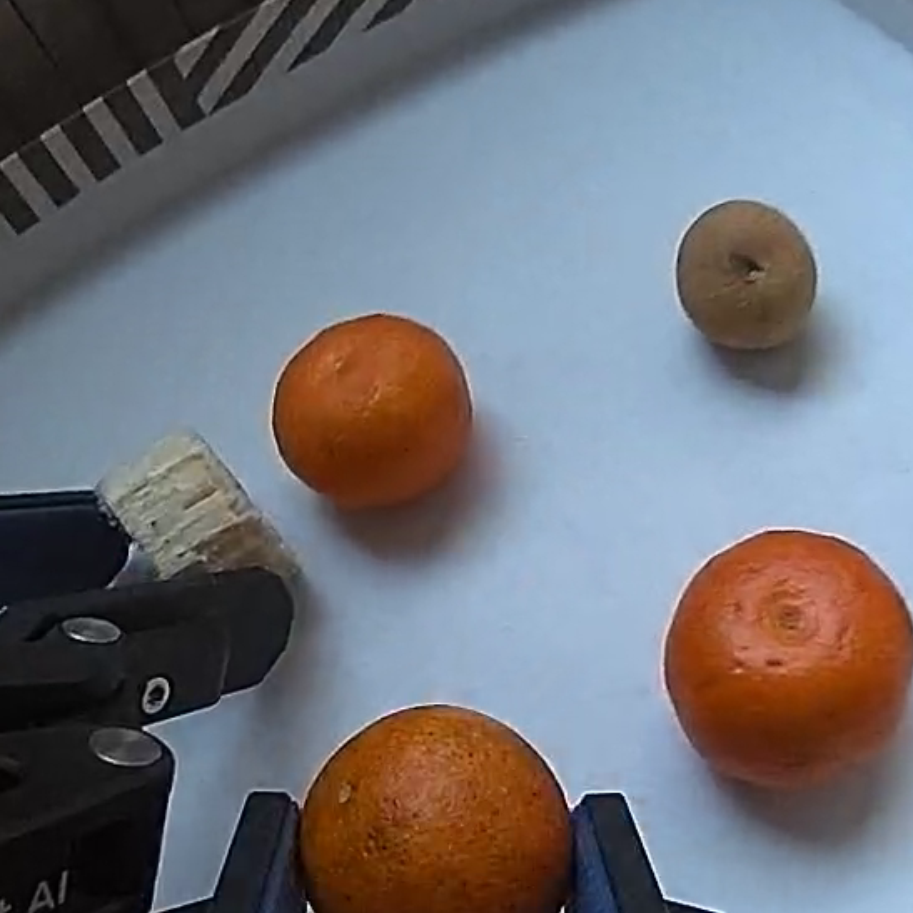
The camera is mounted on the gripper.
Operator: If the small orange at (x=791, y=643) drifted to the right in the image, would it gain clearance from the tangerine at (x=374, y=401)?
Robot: Yes.
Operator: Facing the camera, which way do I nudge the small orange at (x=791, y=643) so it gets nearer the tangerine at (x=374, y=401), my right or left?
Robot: Right.
